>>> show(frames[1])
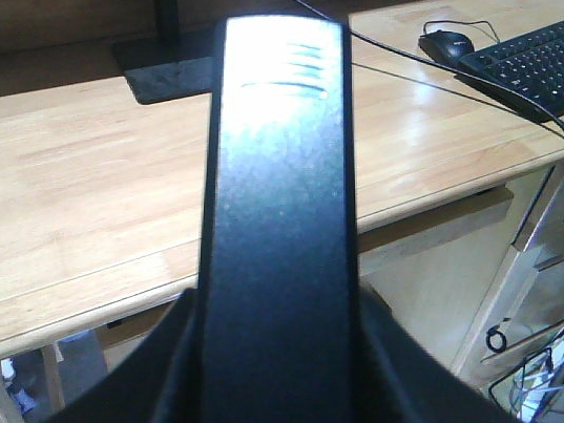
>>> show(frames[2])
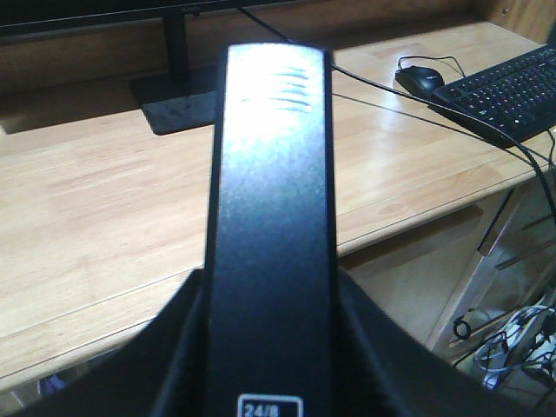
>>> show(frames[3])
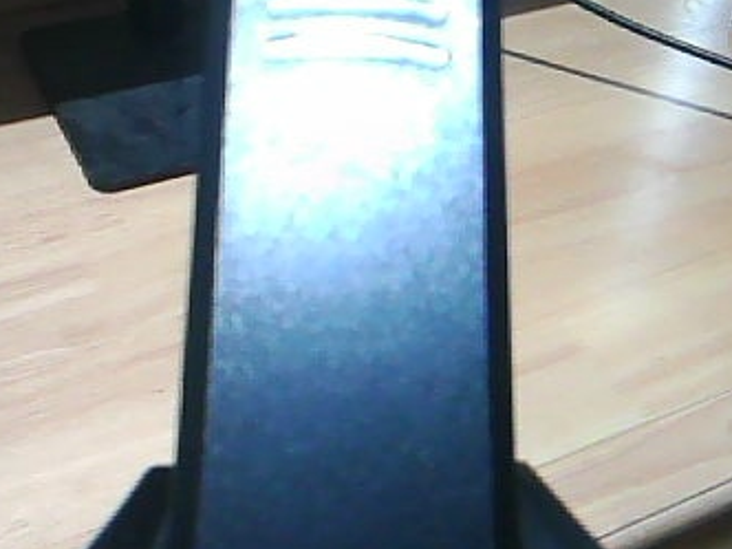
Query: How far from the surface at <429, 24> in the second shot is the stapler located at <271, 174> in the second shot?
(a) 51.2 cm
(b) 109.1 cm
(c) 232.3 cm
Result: (b)
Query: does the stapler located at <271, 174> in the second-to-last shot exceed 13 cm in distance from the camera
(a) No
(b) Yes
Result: (a)
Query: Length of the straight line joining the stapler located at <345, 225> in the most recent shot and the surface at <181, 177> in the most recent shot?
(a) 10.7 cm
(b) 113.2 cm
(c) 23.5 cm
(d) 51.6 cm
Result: (d)
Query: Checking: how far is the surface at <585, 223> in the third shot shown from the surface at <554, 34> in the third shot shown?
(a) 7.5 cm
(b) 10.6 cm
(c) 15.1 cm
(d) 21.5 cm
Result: (d)
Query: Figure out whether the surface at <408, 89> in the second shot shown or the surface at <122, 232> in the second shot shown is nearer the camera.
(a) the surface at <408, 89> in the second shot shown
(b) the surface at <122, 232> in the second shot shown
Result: (b)
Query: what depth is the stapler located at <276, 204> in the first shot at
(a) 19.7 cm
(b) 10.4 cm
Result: (b)
